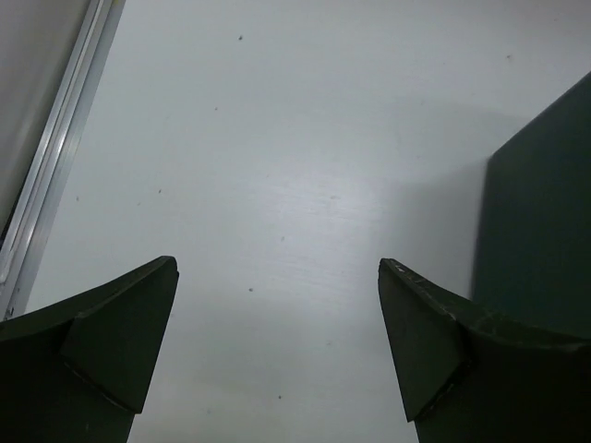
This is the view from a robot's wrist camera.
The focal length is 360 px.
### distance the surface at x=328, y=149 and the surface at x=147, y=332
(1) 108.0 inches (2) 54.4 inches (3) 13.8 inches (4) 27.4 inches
3

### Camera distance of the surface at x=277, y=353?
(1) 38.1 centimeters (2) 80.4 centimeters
1

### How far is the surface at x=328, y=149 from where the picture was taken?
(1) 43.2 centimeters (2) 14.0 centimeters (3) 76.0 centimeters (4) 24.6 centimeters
1

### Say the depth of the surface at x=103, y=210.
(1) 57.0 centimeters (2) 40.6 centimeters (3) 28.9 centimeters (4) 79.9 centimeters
2

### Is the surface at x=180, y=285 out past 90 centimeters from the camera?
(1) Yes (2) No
2

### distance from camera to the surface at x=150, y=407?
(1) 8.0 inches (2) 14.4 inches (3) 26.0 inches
2

